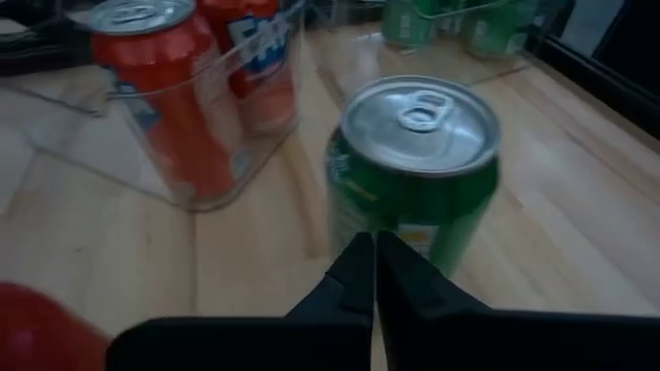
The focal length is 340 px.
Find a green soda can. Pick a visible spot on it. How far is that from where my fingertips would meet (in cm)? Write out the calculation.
Where the fingertips would meet: at (366, 245), depth ≈ 10.9 cm
Green soda can: at (414, 165), depth ≈ 10.5 cm
Forward = object depth - fingertip depth = 10.5 - 10.9 = -0.4 cm
Right of the fingertips ≈ 1.4 cm
Down from the fingertips ≈ -2.6 cm
Distance = sqrt(forward^2 + right^2 + down^2) = sqrt((-0.4)^2 + 1.4^2 + (-2.6)^2) = 3.0 cm
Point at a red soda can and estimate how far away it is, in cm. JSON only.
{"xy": [237, 17], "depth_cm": 21.5}
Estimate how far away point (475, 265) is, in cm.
21.4
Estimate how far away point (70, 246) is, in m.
0.231
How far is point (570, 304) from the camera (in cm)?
19.5
